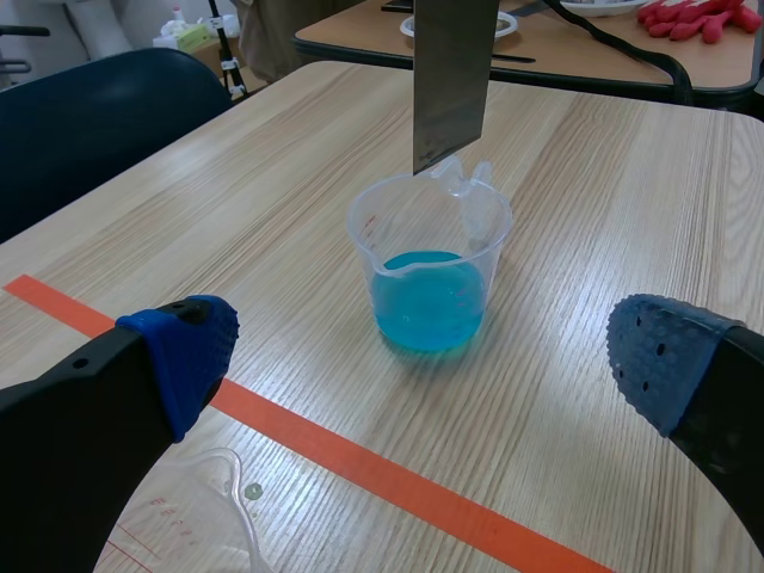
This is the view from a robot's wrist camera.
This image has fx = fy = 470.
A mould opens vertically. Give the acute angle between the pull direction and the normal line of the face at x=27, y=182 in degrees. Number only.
77

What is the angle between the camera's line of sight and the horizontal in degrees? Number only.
44

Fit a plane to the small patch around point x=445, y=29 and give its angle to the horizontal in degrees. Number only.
78

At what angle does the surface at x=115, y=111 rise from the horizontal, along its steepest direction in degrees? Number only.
57

